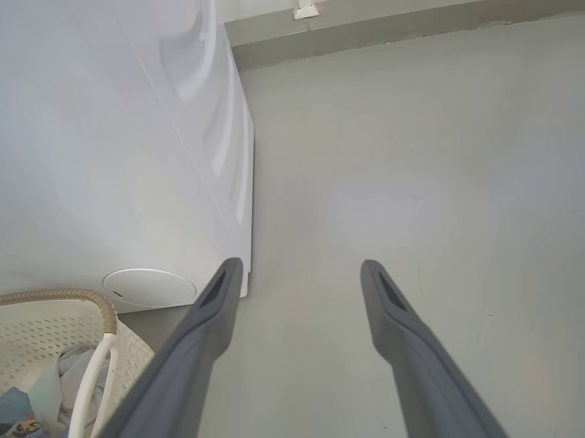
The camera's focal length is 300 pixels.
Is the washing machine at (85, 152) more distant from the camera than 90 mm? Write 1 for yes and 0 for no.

1

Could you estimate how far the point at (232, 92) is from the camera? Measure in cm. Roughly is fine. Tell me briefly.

Looking through the camera, the point at (232, 92) is about 49 cm away.

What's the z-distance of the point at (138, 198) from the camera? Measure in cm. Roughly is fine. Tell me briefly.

The distance between the lens and the point at (138, 198) is 24 cm.

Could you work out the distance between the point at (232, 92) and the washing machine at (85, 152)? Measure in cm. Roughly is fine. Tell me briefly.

Straight-line distance, the point at (232, 92) to the washing machine at (85, 152): 33 cm.

